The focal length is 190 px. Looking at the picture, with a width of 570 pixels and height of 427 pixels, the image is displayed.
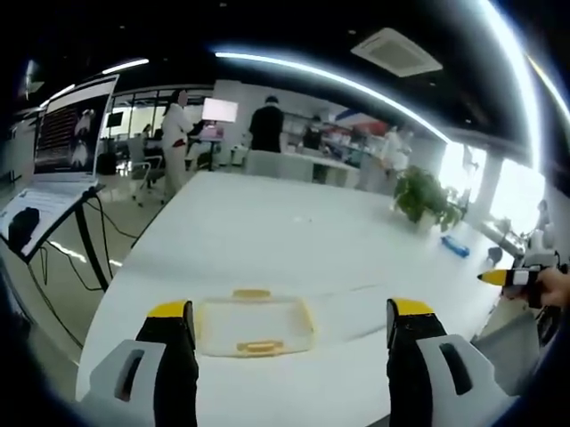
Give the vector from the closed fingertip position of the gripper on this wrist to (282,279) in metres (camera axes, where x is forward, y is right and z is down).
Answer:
(0.240, -0.012, 0.081)

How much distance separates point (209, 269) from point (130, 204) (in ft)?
8.44

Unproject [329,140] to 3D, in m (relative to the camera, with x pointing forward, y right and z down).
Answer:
(4.586, 1.034, -1.910)

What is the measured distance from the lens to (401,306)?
0.274 feet

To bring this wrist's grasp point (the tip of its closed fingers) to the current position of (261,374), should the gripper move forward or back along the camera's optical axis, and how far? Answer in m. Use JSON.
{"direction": "forward", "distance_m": 0.051}

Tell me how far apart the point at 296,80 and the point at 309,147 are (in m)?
1.90

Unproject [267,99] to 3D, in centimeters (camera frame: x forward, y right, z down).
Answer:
(220.7, -30.6, -156.1)

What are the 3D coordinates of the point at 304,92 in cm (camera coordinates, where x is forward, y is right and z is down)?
(404.4, 35.1, -308.8)

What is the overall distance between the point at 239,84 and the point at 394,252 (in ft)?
15.53

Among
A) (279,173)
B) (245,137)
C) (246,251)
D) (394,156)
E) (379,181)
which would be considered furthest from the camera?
(245,137)

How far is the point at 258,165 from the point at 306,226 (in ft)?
2.19

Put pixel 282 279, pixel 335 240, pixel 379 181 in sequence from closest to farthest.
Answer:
pixel 282 279 < pixel 335 240 < pixel 379 181

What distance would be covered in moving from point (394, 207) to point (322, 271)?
877 millimetres

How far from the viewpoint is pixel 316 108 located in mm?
4333

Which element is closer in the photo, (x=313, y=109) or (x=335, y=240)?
(x=335, y=240)

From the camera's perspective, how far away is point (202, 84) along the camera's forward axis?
3462mm

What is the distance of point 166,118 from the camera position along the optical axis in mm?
1560

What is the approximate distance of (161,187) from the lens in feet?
8.08

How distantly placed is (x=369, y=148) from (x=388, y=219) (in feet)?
13.70

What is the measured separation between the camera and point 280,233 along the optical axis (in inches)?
21.35

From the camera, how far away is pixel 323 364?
200 mm

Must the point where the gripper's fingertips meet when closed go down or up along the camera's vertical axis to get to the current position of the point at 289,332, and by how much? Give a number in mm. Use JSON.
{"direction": "down", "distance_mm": 130}

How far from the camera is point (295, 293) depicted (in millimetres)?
333

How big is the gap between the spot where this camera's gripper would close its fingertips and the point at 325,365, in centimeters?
18.5

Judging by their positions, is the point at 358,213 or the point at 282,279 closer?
the point at 282,279

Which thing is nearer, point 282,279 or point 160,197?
point 282,279

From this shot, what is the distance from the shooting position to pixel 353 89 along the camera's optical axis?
3.95 metres
